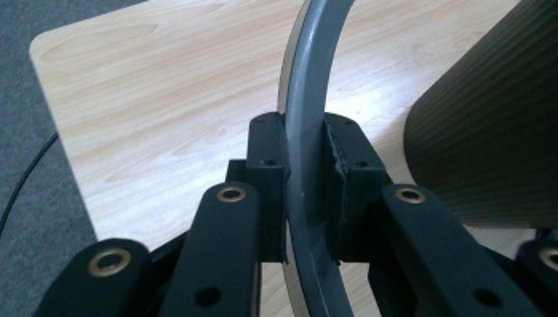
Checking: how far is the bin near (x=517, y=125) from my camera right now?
Close to 26.3 cm.
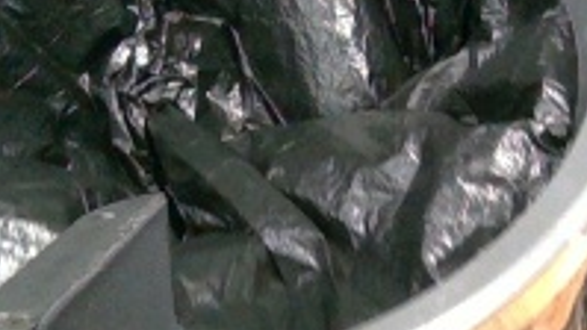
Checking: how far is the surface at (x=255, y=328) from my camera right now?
Close to 15.2 cm.
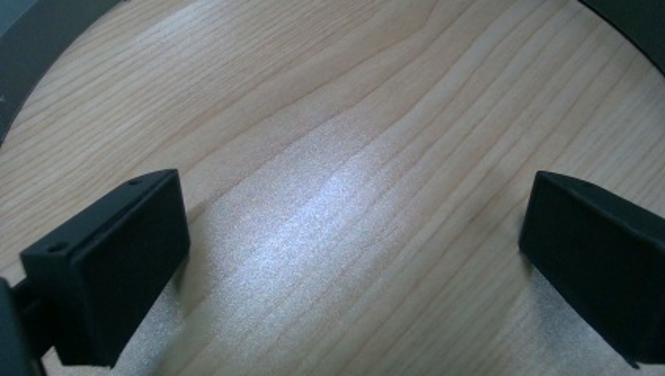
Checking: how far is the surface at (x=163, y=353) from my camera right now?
Close to 8.5 cm.
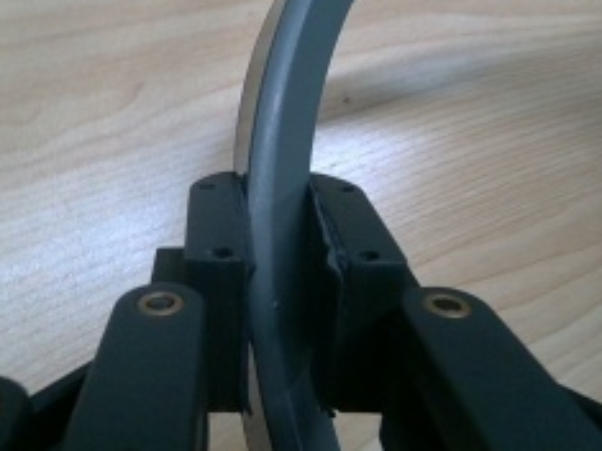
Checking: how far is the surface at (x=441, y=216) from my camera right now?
Close to 21.6 cm.
